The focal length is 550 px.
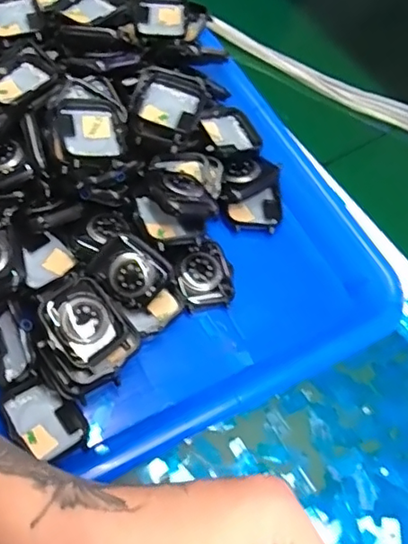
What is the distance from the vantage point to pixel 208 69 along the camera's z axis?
0.378 metres

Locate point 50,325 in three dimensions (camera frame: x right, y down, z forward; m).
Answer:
(-0.079, 0.027, 0.274)

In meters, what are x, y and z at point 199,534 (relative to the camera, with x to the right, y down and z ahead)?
(-0.002, 0.086, 0.187)

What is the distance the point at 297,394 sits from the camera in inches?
12.86

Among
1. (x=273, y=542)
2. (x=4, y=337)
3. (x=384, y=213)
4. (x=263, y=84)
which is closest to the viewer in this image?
(x=273, y=542)

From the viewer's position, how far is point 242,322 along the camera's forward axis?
13.24 inches

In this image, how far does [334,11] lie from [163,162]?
1.830m

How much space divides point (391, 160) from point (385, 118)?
10.88 inches

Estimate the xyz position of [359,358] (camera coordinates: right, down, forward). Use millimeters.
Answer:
(89, 50, 344)

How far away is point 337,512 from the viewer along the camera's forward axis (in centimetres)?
30.4

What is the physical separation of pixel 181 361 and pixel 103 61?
19.0 cm

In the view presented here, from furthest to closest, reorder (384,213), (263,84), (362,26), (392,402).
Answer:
(362,26) → (384,213) → (263,84) → (392,402)

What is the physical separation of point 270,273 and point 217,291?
0.041 m

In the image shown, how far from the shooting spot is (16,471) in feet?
0.648

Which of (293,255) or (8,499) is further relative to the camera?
(293,255)

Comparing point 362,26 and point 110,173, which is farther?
point 362,26

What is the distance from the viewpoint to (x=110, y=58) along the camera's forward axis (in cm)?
33.4

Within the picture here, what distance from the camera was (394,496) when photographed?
1.028ft

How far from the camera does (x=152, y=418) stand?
30.1 centimetres

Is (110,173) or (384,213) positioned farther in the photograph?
(384,213)

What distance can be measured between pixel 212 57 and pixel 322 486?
0.907 feet

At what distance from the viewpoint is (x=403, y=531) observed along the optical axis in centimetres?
30.6

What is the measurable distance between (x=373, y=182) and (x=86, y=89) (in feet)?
1.413
